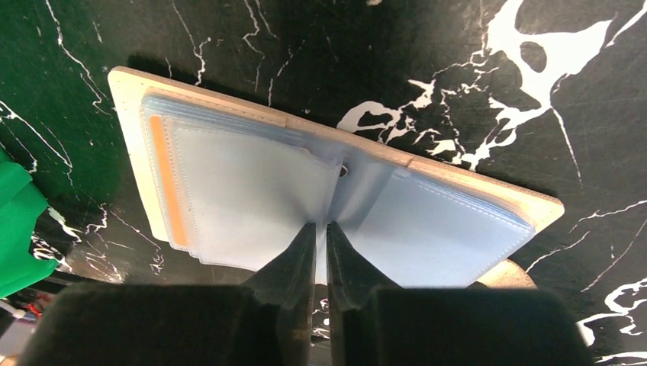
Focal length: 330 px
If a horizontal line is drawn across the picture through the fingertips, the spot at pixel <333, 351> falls below it.
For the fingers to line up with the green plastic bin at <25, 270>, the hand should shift 15.1 centimeters to the left.
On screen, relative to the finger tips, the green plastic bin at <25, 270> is lower.
